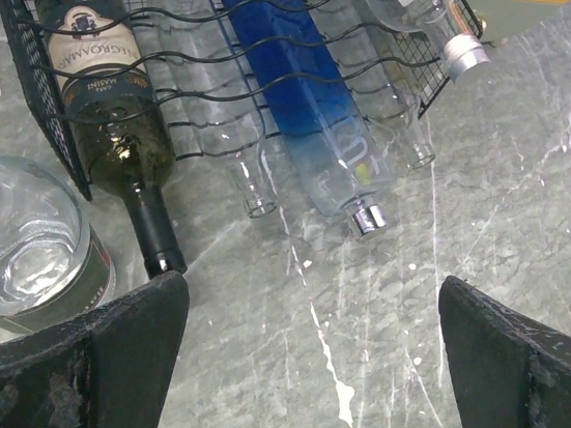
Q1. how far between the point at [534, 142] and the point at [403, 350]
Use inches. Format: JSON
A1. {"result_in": 13.3}

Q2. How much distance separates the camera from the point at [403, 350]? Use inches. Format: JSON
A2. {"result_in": 16.5}

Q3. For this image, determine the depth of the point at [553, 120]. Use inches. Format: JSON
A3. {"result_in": 22.8}

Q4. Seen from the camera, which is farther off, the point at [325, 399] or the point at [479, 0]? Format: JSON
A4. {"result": "point at [479, 0]"}

